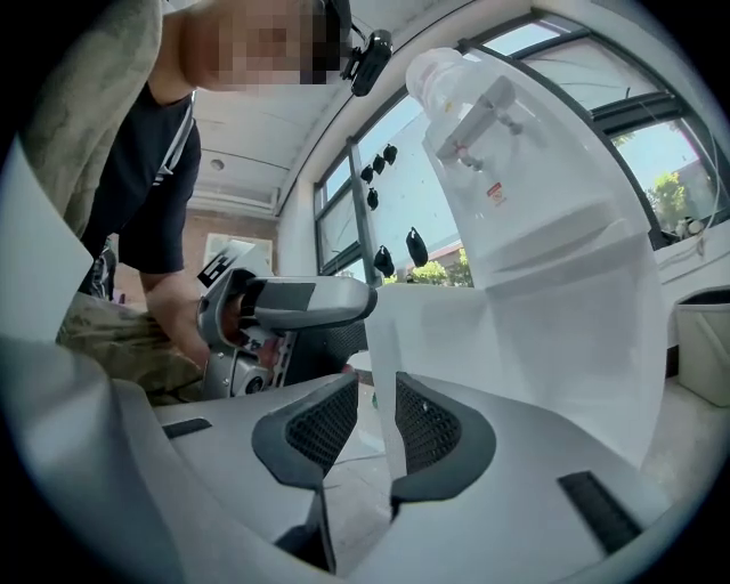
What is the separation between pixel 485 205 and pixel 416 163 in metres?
1.164

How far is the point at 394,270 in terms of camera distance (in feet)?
4.255

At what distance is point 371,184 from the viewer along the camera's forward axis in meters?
1.482

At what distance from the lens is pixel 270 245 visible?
2.603 m

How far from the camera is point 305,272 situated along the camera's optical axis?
2.017m

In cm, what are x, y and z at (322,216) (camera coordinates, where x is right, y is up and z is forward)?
(-68.2, 101.4, 214.0)

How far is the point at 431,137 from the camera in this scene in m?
0.344

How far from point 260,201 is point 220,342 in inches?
135.84

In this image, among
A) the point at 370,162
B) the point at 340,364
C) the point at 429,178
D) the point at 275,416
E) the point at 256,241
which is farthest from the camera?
the point at 256,241

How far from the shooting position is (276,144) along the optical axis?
1788mm

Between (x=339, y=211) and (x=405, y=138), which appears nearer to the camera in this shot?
(x=405, y=138)

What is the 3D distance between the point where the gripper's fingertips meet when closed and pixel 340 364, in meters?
0.049

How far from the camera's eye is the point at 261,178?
2.266 metres

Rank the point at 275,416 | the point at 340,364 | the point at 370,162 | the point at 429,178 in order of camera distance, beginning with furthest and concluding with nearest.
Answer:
the point at 370,162 → the point at 429,178 → the point at 340,364 → the point at 275,416

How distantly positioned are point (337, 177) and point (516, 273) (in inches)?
95.52

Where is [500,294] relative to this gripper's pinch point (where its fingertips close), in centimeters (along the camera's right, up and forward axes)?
(22.6, 4.9, 15.4)

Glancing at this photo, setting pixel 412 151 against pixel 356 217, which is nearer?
pixel 412 151

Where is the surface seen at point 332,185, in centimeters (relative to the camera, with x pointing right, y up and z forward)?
(-55.5, 144.9, 209.1)

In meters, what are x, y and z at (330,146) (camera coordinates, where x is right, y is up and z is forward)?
(-0.557, 1.876, 1.801)

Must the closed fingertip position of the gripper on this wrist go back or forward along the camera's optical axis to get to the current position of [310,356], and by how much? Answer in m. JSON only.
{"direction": "forward", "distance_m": 0.044}

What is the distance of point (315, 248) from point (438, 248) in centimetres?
166.7

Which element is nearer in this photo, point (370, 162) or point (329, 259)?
point (370, 162)

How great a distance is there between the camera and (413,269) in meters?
1.170

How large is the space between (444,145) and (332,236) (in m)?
1.763

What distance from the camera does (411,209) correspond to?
3.868ft

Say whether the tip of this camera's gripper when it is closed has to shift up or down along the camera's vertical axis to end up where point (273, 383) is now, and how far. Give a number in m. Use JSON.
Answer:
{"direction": "down", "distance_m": 0.034}

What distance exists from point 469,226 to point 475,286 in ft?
0.406
